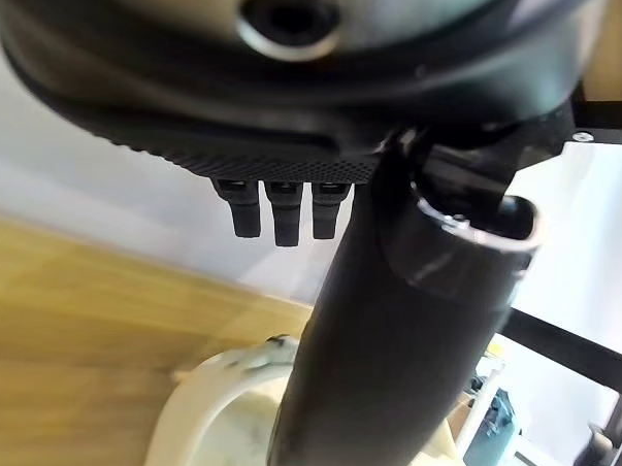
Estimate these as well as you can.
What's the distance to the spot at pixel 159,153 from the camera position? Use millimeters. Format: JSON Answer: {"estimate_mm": 62}
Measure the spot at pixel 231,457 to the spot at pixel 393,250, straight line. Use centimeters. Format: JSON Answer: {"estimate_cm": 17.9}
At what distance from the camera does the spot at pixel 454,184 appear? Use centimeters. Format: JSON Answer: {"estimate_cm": 6.1}
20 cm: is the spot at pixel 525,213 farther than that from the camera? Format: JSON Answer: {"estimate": false}
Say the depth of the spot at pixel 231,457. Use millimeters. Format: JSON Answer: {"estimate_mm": 175}
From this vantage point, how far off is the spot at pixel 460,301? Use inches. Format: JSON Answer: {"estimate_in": 2.3}
